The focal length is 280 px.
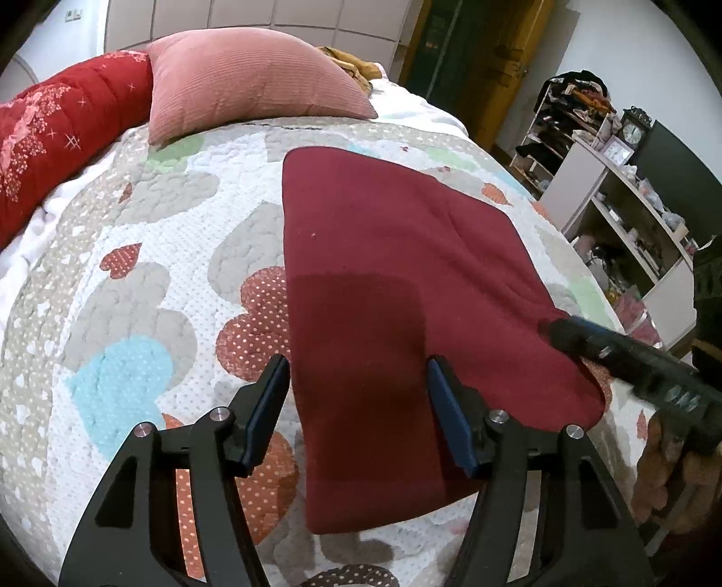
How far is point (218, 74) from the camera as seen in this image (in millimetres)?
254

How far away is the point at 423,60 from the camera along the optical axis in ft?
6.708

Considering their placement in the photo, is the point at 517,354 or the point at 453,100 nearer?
the point at 517,354

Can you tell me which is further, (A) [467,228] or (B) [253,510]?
(A) [467,228]

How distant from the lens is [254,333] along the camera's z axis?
16.6cm

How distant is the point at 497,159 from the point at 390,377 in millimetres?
2652

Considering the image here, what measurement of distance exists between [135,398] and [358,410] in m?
0.135

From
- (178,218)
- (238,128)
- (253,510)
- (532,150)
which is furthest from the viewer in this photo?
(532,150)

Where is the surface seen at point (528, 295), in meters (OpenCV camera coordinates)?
(0.117, 0.001, 0.165)

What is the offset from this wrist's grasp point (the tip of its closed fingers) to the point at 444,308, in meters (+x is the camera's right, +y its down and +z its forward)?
(0.046, -0.028, 0.010)

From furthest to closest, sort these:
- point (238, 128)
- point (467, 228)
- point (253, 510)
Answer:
point (238, 128) > point (467, 228) > point (253, 510)

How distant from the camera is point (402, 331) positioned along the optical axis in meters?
0.128

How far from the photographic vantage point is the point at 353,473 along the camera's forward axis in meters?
0.098

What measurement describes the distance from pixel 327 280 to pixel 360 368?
0.153ft

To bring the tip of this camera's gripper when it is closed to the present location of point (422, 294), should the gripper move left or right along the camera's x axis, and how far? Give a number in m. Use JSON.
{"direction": "right", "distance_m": 0.034}

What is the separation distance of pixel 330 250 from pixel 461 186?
28.1cm

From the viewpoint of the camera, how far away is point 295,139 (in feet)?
1.087

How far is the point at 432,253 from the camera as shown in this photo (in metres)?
0.158

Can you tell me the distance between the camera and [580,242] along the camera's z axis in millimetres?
1208

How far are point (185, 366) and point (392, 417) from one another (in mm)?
124

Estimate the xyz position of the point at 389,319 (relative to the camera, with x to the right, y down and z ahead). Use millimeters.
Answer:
(15, 12, 129)

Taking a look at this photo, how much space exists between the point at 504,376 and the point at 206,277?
0.672 ft

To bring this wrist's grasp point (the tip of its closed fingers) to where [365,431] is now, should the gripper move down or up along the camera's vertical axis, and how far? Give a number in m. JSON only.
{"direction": "down", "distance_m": 0.022}

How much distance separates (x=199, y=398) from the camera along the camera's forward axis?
5.22 inches

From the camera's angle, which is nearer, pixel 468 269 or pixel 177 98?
pixel 468 269

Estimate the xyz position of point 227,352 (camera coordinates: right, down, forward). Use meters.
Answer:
(-0.080, 0.035, 0.154)

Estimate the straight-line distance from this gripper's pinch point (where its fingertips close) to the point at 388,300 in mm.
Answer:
36
